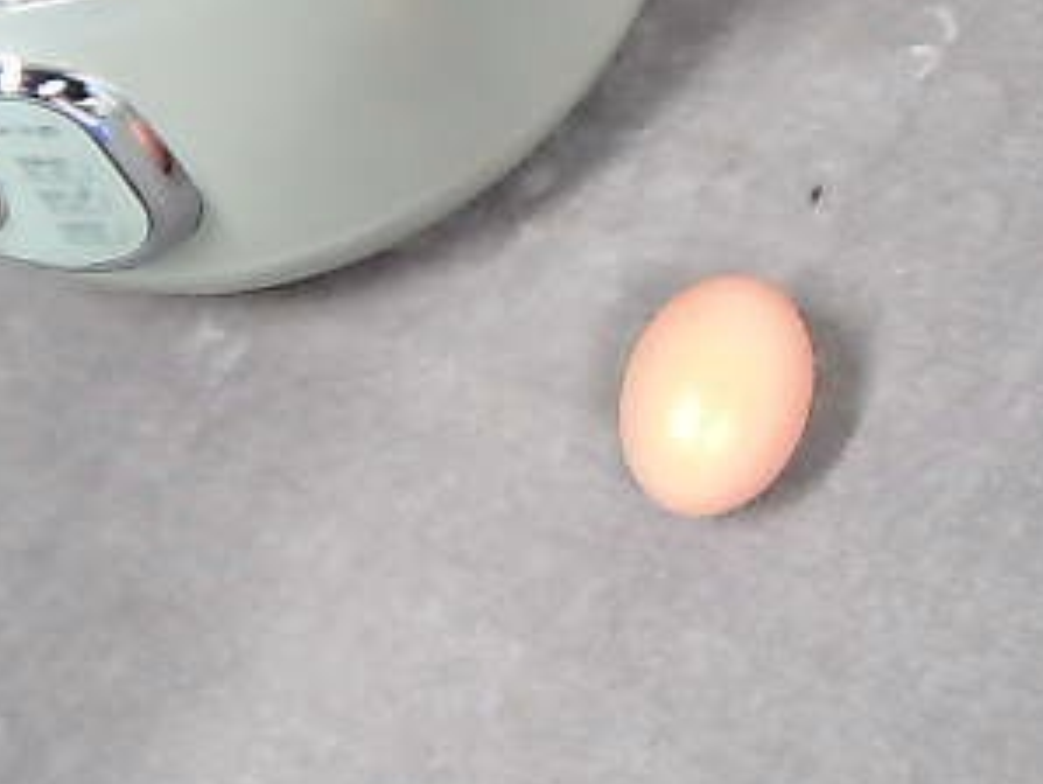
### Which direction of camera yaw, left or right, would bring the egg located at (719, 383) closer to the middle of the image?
Right

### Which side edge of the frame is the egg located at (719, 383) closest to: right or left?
Right

